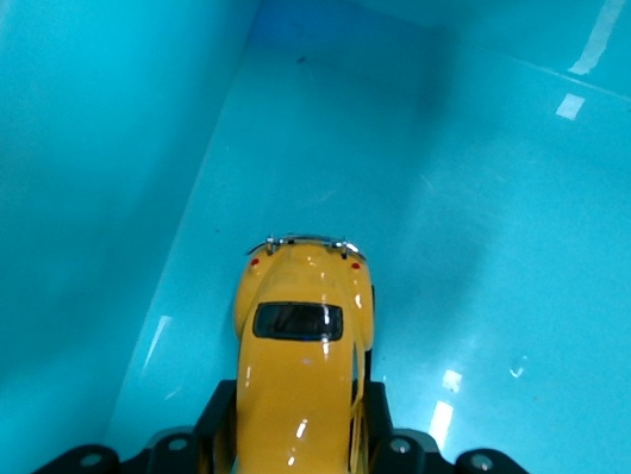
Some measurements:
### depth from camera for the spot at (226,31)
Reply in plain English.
It's about 178 mm away.

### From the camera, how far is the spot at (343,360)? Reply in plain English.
About 139 mm from the camera.

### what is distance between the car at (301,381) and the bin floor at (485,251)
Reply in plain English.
About 92 mm, straight-line.

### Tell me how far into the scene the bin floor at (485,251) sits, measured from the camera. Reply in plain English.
That's 181 mm.

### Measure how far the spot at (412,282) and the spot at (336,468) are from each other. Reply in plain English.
Approximately 77 mm.

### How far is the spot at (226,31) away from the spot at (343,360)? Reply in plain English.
Just about 130 mm.

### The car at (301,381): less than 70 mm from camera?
nope

